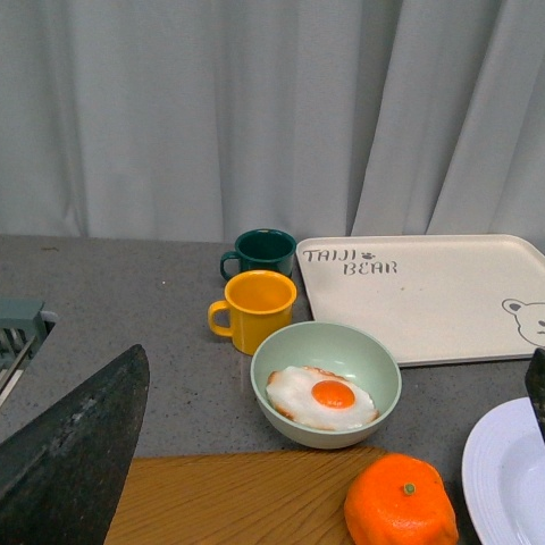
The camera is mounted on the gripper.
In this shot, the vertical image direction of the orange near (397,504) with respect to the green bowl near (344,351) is down.
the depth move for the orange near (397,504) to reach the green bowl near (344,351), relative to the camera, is farther
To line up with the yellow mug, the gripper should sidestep left.
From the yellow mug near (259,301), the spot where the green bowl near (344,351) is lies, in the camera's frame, 9.0 cm to the right, 4.8 cm down and 5.4 cm back.
